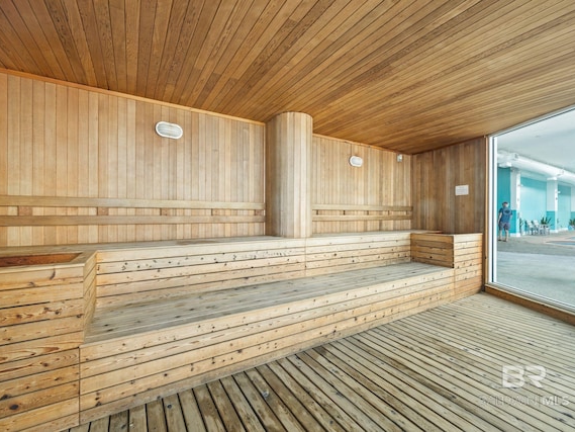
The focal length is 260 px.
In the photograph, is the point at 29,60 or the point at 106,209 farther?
the point at 106,209

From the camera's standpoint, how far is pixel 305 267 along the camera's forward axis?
11.5 feet

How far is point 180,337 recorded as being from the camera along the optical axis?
190 centimetres

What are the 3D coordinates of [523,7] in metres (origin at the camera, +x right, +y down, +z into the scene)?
(1.56, -1.38, 1.75)

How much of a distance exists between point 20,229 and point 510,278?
7304 mm

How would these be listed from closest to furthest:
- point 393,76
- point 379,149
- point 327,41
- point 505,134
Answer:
point 327,41, point 393,76, point 505,134, point 379,149

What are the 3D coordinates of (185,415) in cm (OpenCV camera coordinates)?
(-67, 130, 165)

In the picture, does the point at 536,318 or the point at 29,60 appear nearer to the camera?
the point at 29,60

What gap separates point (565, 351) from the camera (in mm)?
2566

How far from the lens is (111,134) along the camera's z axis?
9.73ft

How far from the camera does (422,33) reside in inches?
78.8

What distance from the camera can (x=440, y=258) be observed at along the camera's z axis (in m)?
4.33

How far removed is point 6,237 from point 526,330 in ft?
18.7

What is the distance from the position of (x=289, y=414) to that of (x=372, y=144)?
4.84 metres

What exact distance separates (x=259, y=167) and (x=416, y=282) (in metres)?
2.83

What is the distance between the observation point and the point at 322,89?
2926 millimetres

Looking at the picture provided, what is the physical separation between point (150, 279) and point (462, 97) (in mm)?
4023

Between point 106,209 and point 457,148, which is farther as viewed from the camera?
point 457,148

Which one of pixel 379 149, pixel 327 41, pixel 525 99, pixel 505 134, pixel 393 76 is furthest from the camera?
pixel 379 149

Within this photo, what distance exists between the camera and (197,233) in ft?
11.5

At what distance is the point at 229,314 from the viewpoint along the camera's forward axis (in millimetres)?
2128

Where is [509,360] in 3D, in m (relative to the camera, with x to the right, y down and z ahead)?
(2.00, 1.30, 2.37)

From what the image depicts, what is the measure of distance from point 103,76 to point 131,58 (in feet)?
1.92
